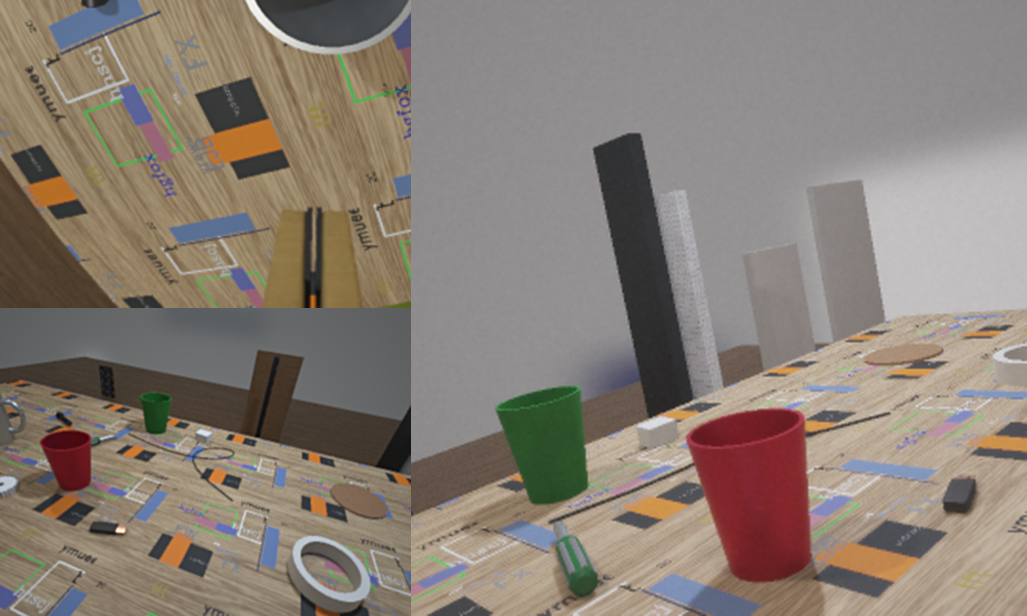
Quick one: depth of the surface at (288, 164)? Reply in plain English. Somewhere near 355 millimetres.
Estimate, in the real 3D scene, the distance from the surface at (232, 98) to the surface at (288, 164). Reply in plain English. That's roughly 68 millimetres.
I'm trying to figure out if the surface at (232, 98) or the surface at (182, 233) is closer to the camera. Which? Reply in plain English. The surface at (232, 98) is nearer.
